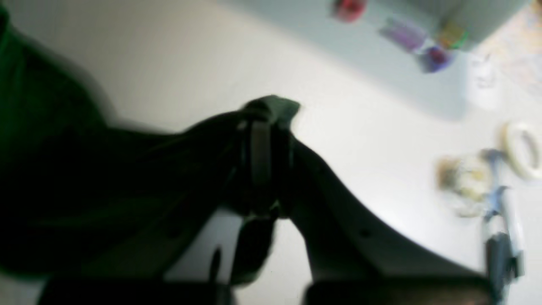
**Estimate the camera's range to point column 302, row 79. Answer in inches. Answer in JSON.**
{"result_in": 14.1}

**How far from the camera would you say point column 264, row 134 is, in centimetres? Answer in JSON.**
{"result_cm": 9.5}

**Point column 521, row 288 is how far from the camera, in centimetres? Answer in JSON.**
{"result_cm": 33.7}

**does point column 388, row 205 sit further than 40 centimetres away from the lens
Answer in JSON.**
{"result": false}

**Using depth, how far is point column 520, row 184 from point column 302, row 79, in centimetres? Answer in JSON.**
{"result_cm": 42.7}

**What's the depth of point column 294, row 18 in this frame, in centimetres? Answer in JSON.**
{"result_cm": 39.4}

